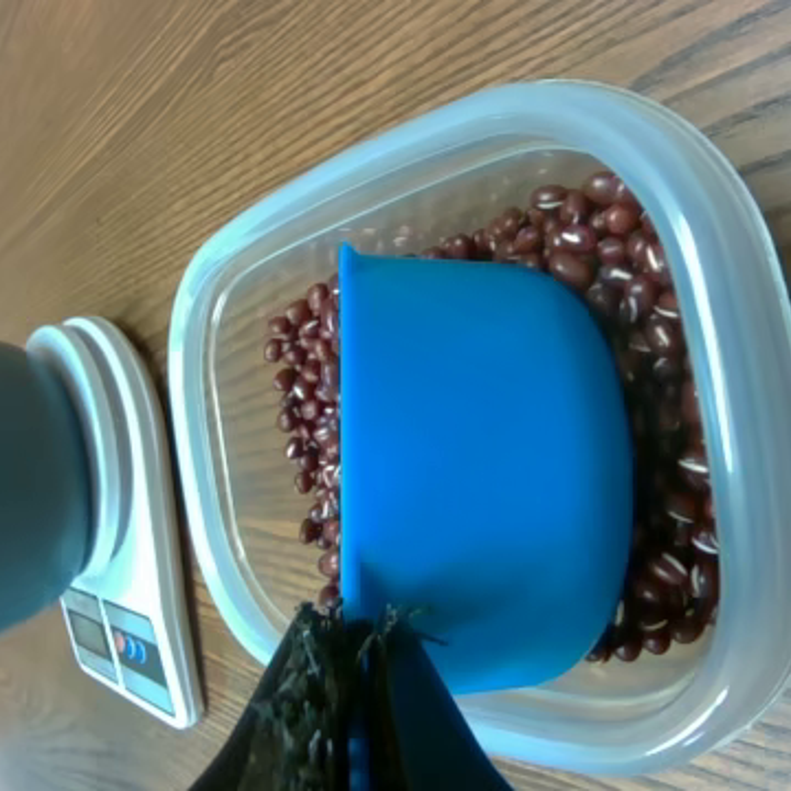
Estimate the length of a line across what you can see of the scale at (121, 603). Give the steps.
True size ≈ 21.8 cm
Edges: (87, 318), (138, 706)
Size in pixels = sqrt((138 - 87)^2 + (706 - 318)^2) = 391 px
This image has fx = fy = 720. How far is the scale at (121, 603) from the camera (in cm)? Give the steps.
Depth = focal length * true size / size in pixels = 720 * 21.8 / 391 = 40.1 cm
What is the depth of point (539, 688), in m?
0.133
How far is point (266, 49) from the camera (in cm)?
28.8
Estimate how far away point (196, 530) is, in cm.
20.5
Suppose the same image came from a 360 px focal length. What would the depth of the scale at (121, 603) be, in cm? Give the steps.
Depth = focal length * true size / size in pixels = 360 * 21.8 / 391 = 20.1 cm
